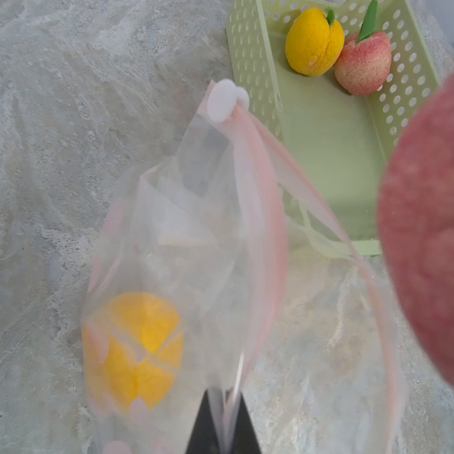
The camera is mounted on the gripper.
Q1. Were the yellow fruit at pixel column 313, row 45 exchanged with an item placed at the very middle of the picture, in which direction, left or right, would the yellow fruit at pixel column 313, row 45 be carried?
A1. left

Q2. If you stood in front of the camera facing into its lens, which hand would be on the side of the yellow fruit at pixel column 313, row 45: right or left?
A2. left

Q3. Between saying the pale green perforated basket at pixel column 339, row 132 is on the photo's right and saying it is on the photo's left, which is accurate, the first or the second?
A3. the first

